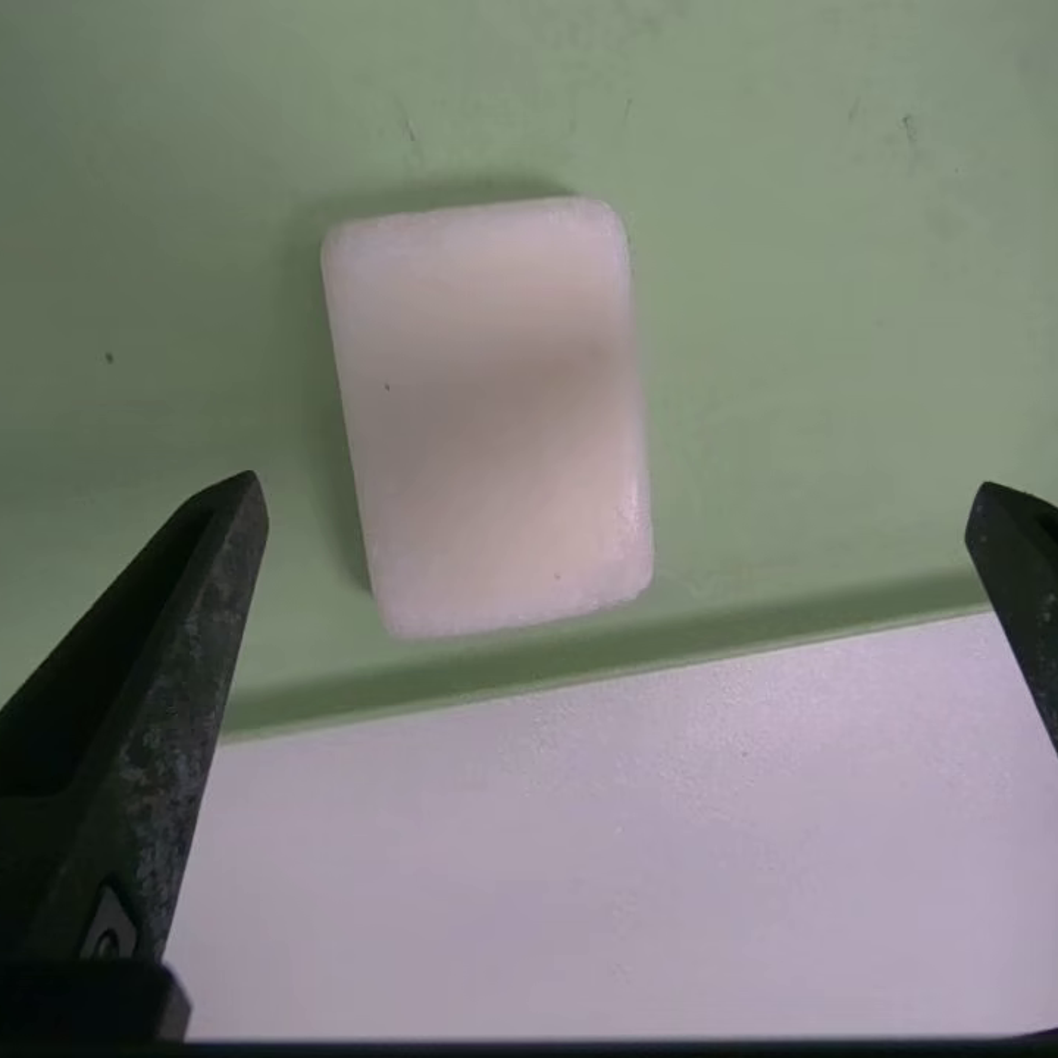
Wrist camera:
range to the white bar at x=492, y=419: 19 cm
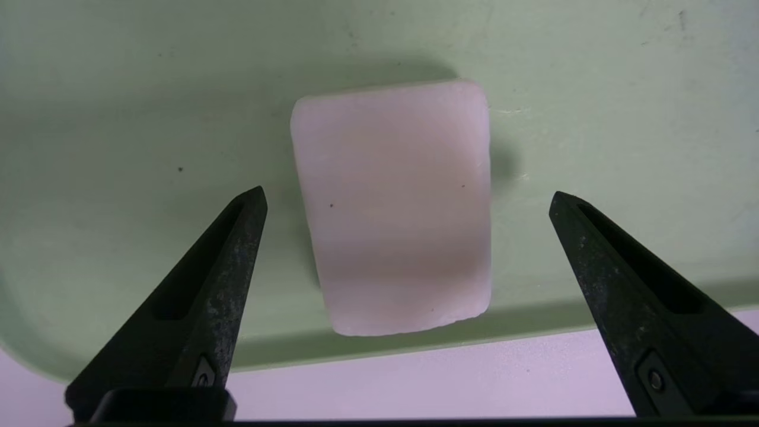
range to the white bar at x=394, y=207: 12 cm
